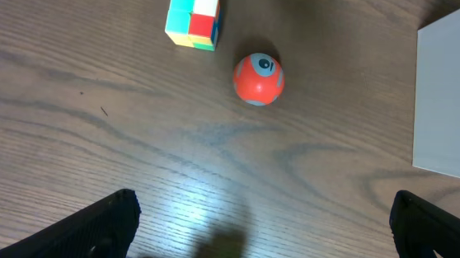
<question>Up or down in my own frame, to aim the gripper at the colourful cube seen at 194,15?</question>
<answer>Up.</answer>
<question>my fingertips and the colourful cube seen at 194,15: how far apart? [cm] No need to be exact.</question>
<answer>24 centimetres.</answer>
